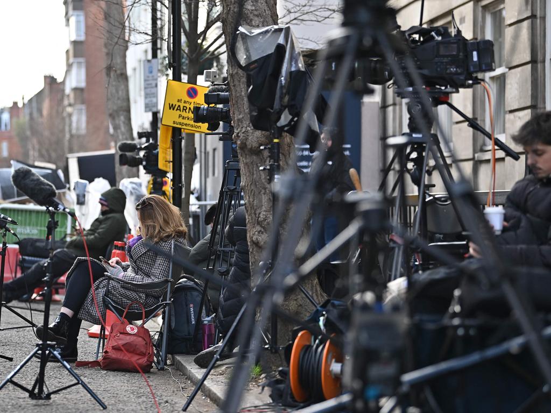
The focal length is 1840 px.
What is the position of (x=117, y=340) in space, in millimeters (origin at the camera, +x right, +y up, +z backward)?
(-1300, -1097, -15094)

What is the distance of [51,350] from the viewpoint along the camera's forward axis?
1214 cm

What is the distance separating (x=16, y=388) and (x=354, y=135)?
19395 millimetres

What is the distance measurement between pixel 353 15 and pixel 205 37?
24546mm

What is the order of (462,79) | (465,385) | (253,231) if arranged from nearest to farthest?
(465,385)
(462,79)
(253,231)

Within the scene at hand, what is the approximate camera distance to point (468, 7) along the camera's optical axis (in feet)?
87.8

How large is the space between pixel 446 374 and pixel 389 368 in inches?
62.5

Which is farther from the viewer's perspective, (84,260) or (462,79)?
(84,260)

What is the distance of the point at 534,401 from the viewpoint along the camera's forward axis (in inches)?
257

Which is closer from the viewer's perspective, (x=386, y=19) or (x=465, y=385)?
(x=386, y=19)

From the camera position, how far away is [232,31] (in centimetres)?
1348

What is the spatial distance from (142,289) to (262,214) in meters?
2.23

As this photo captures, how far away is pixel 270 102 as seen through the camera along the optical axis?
12242mm

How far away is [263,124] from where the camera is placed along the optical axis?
41.5ft

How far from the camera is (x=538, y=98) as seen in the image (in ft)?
74.5

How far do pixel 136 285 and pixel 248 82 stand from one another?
11.2 feet

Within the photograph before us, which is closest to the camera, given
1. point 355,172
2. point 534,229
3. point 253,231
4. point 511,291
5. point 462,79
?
point 511,291

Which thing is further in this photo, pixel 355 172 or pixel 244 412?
pixel 355 172

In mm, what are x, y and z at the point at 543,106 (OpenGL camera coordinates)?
(3297, 1234, -22625)

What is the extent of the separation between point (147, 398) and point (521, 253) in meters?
4.68

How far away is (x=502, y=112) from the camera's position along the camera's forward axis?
25.5 metres

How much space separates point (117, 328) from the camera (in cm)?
1512

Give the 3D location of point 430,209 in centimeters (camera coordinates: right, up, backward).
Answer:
(103, -2, -1220)
